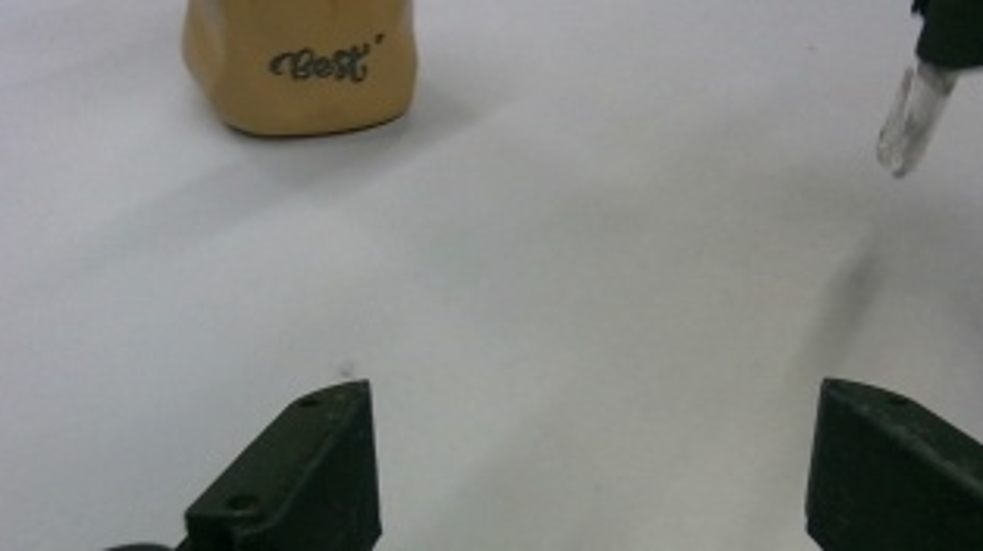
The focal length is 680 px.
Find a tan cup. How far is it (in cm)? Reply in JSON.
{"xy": [298, 64], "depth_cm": 22.8}
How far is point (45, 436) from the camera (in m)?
0.174
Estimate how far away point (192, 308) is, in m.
0.205
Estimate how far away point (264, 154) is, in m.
0.250
